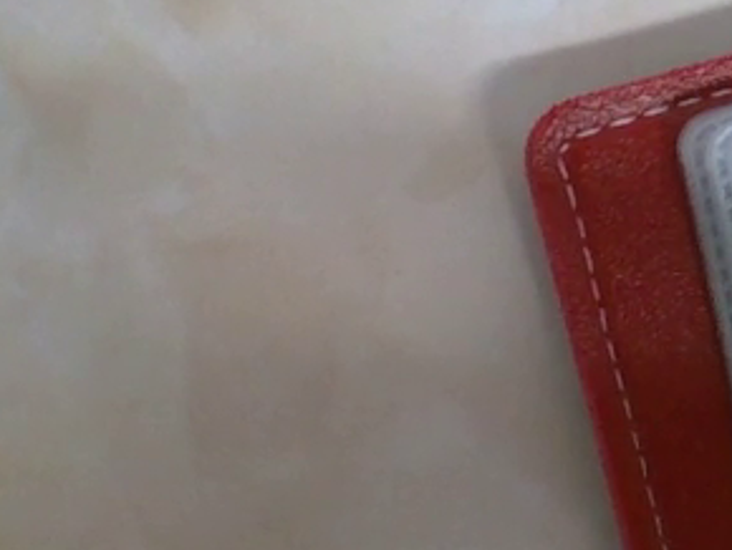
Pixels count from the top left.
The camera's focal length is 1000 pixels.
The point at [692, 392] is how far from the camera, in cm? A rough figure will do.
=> The camera is 9 cm from the point at [692, 392].
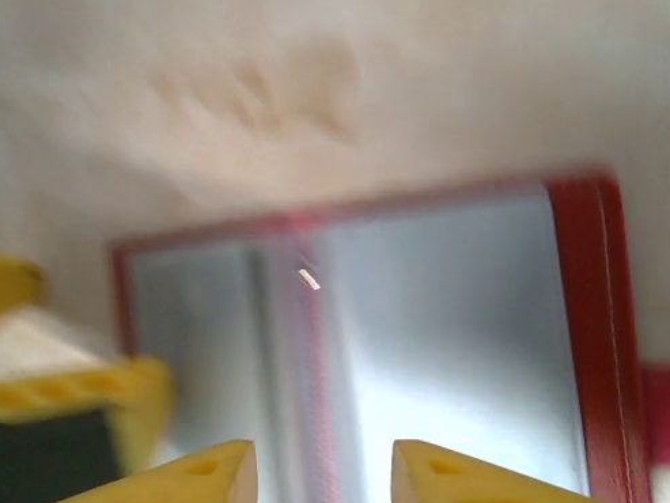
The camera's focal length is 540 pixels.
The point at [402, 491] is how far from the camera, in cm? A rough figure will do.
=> The camera is 8 cm from the point at [402, 491].
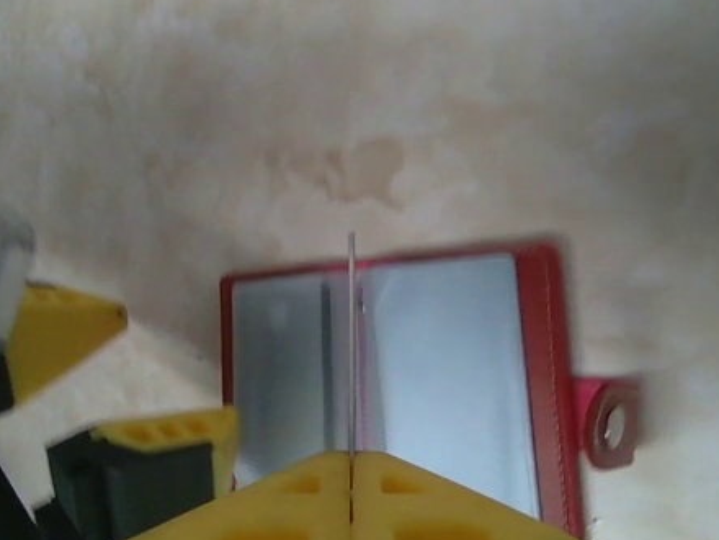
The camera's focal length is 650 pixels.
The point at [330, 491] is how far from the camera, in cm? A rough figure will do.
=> The camera is 8 cm from the point at [330, 491].
